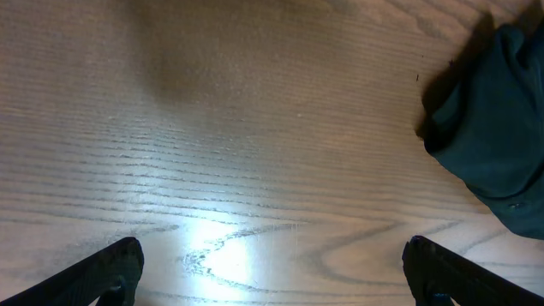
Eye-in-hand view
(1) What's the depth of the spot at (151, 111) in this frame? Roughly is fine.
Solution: Roughly 8 inches
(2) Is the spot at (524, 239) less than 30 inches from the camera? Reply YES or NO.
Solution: YES
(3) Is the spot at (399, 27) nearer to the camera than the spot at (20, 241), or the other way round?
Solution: The spot at (20, 241)
